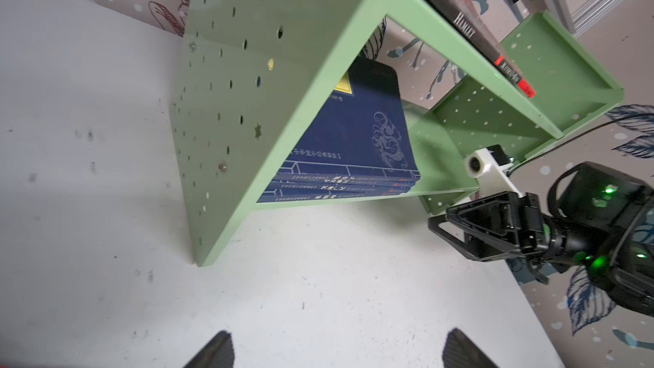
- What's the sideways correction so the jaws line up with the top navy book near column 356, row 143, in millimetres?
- Something like 19 mm right.
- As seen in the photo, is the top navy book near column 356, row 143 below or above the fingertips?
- In the photo, the top navy book near column 356, row 143 is above the fingertips.
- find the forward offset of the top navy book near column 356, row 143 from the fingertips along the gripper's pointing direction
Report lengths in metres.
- About 0.172 m, forward only.
